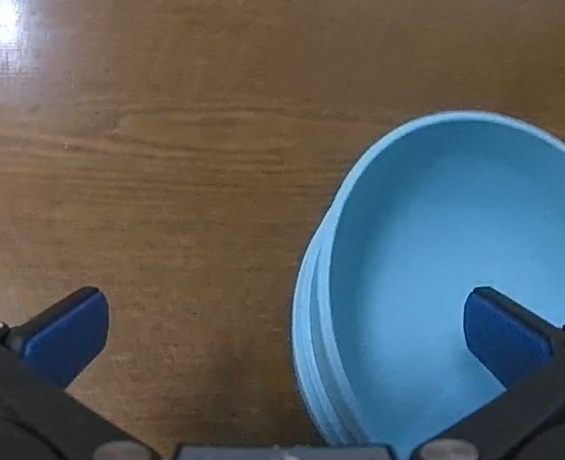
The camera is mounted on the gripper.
What distance separates the spot at [189, 285] from the camera?
Answer: Roughly 26.9 centimeters.
How far away from the viewer does the spot at [80, 281] sit?
Answer: About 25.9 centimeters.
Work out how far the spot at [496, 69] is from the camera's viewpoint.
Answer: The depth is 37.7 centimeters.
the depth at the spot at [19, 3]?
Answer: Estimated at 31.9 centimeters.
I want to know how far the spot at [20, 127] is from the camera.
Answer: It's 28.4 centimeters away.
Out of the spot at [223, 174] and the spot at [147, 412], which one is the farther away?
Answer: The more distant is the spot at [223, 174].
